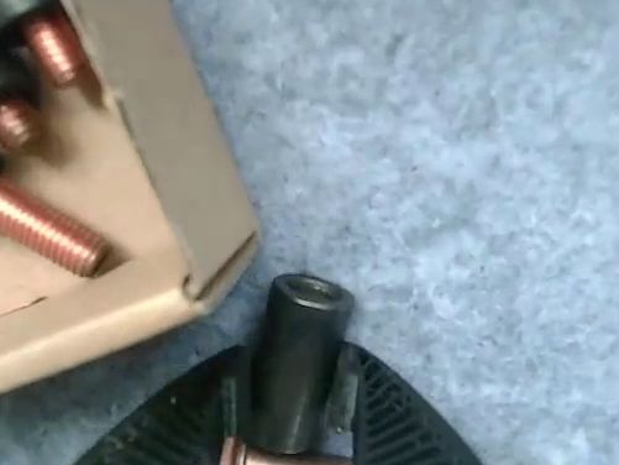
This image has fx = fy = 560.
[request] How far from the camera would you say the point at x=460, y=393 is?
[reply] Around 125 mm.
[request] Distance of the point at x=505, y=418 from the lens?
[reply] Around 125 mm.
[request] Ranking the point at x=433, y=104 and the point at x=152, y=314 by distance from the camera, which comes out farther?
[reply] The point at x=433, y=104.
[request] How much distance separates the camera from the point at x=387, y=262?
[reply] Around 120 mm.
[request] More than 90 mm between the camera and the point at x=290, y=9? Return a boolean.
[reply] True
[request] What's the depth of the point at x=278, y=217 in this frame?
[reply] Around 120 mm.
[request] Distance of the point at x=278, y=217 relative to the point at x=433, y=104?
[reply] Around 39 mm.
